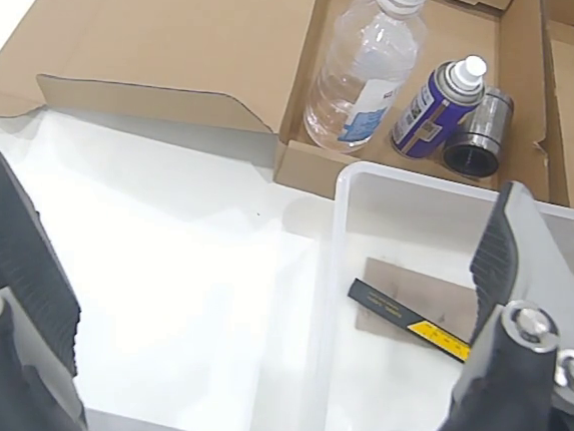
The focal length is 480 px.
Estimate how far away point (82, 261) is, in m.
0.36
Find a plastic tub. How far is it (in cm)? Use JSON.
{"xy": [367, 382], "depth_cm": 35.1}
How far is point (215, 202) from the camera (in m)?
0.40
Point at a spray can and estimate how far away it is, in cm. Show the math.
Location: (451, 92)
Endpoints: (422, 89), (459, 120)
Apparent size = √((459 - 422)² + (120 - 89)²) = 48 px
Actual size ≈ 3.8 cm
Distance from the camera = focal length · actual size / apparent size = 480 · 3.8 / 48 = 38.0 cm
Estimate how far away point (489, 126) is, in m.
0.41
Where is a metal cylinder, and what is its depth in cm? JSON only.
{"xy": [473, 150], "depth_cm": 41.1}
